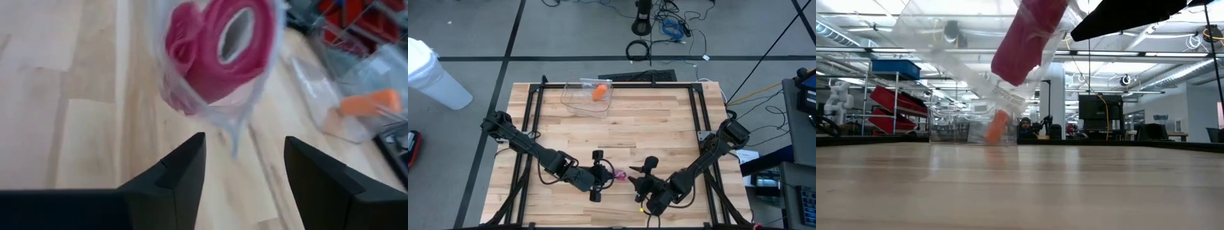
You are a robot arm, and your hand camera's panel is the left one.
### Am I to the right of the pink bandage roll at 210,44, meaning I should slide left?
yes

